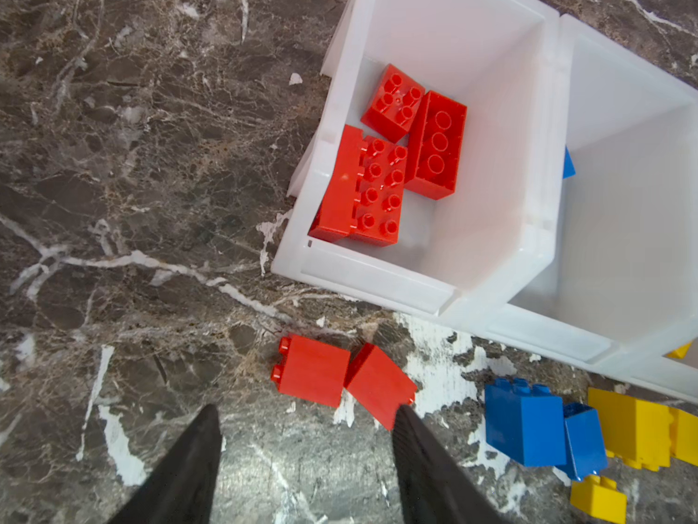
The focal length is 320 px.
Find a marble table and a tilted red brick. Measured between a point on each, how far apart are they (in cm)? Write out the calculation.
Marble table: pixel (63, 206), depth ≈ 18.2 cm
Tilted red brick: pixel (377, 380), depth ≈ 19.6 cm
Difference across the image ≈ 21.0 cm
Depth difference = 19.6 - 18.2 = 1.4 cm
Straight-line distance = sqrt(difference across the image^2 + depth difference^2) = sqrt(21.0^2 + 1.4^2) = 21.0 cm
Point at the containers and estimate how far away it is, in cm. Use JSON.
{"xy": [367, 279], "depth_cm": 17.8}
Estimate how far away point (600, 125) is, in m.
0.24
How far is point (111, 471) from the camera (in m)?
0.17
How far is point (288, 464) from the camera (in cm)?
19.2
